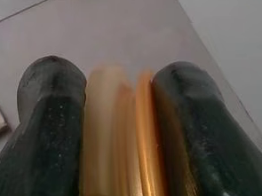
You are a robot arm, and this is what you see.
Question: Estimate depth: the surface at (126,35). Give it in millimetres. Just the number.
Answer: 794

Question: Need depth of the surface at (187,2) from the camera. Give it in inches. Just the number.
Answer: 31.0

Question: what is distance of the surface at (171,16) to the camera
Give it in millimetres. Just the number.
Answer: 823

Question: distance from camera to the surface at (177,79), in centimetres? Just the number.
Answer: 8.4

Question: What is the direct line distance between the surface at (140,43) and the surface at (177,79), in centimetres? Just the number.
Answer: 72.4

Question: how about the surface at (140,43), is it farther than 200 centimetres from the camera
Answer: No.

